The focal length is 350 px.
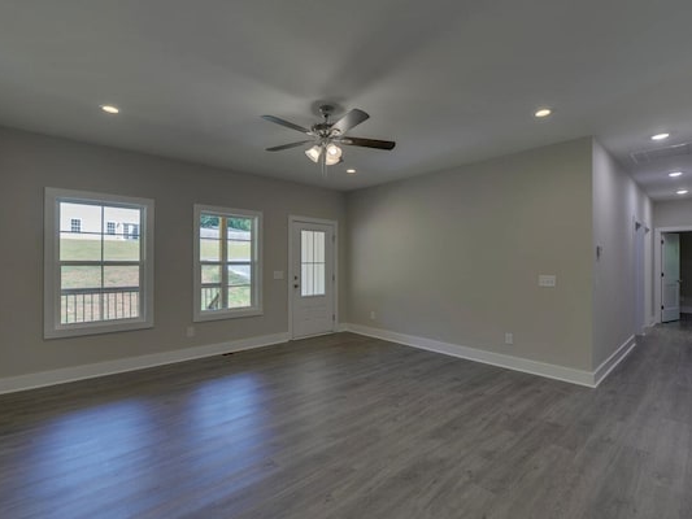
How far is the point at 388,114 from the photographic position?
3251 mm

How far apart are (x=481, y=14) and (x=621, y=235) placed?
14.3ft

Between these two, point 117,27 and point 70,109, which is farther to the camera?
point 70,109

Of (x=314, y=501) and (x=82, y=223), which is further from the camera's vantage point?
(x=82, y=223)

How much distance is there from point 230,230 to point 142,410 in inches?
112

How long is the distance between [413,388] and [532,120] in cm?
294

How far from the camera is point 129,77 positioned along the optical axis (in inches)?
104

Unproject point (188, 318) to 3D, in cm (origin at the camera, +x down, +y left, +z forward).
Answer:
(81, 216, 483)

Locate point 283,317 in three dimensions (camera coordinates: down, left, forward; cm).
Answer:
(97, 104, 589)

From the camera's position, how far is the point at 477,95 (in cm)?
289

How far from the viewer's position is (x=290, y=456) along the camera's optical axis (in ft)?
8.01

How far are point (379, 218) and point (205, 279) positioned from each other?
9.94ft

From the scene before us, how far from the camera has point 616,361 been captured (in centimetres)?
450

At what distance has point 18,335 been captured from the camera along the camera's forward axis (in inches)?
145

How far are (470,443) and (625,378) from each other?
2683 millimetres

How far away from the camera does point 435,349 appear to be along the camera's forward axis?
5279 millimetres

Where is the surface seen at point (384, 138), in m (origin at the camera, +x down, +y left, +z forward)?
(-1.34, -0.43, 3.87)

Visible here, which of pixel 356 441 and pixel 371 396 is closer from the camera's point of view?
pixel 356 441

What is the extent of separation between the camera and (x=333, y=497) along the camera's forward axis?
2.02 meters

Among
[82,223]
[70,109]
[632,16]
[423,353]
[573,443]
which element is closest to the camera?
[632,16]

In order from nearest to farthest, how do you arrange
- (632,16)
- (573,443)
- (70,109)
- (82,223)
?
(632,16)
(573,443)
(70,109)
(82,223)

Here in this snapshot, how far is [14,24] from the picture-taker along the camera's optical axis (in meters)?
2.06

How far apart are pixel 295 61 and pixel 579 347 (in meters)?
4.00
